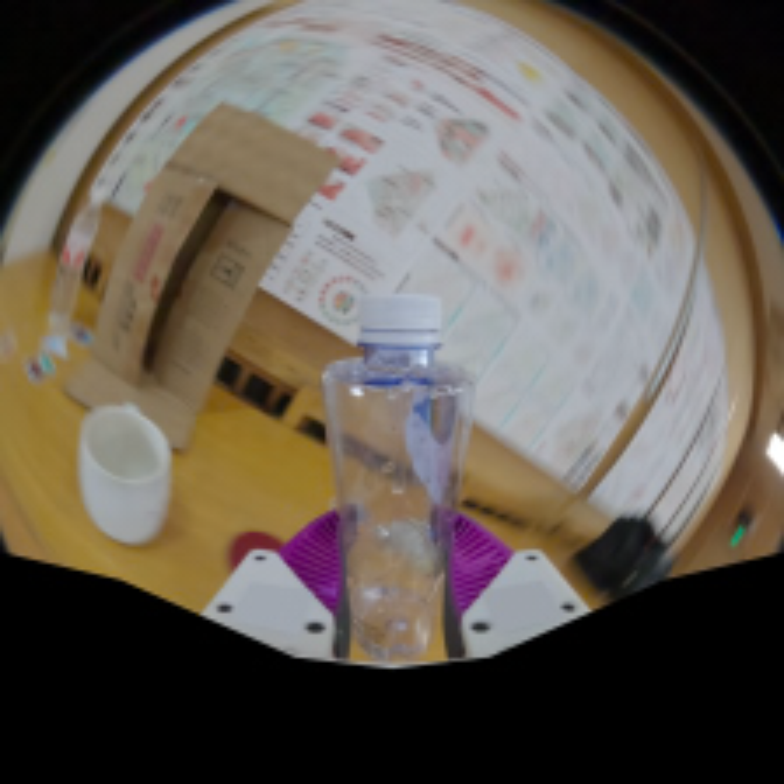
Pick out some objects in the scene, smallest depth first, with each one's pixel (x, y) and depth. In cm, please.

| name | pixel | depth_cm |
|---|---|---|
| dark red round object | [250, 540] | 28.0 |
| cardboard box | [183, 278] | 33.0 |

